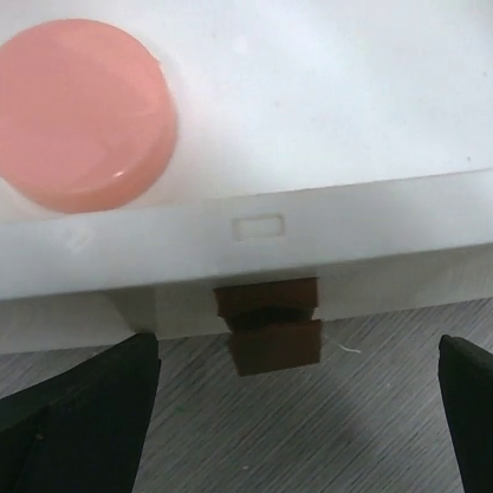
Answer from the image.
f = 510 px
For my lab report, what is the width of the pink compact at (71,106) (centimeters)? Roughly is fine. 6
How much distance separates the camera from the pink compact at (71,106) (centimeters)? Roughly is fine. 14
